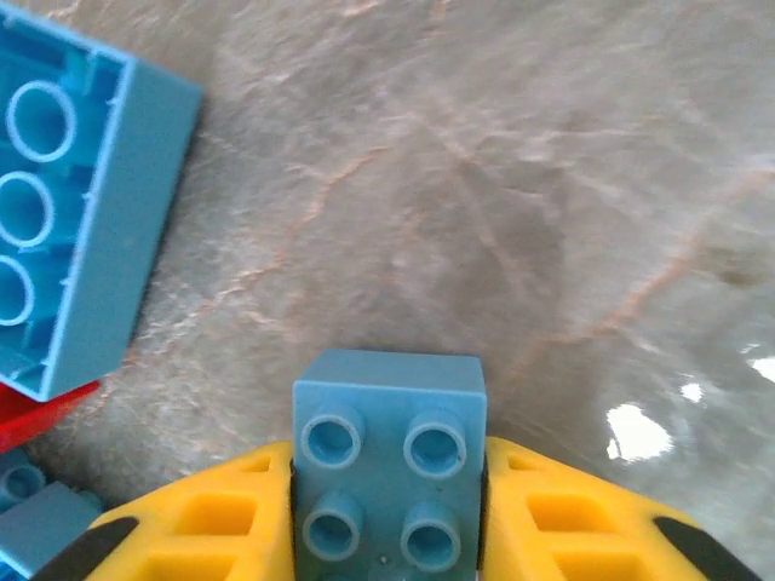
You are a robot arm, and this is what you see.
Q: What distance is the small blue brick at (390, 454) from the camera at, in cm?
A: 7.7 cm
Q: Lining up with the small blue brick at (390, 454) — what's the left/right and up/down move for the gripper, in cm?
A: left: 0.1 cm, then up: 1.4 cm
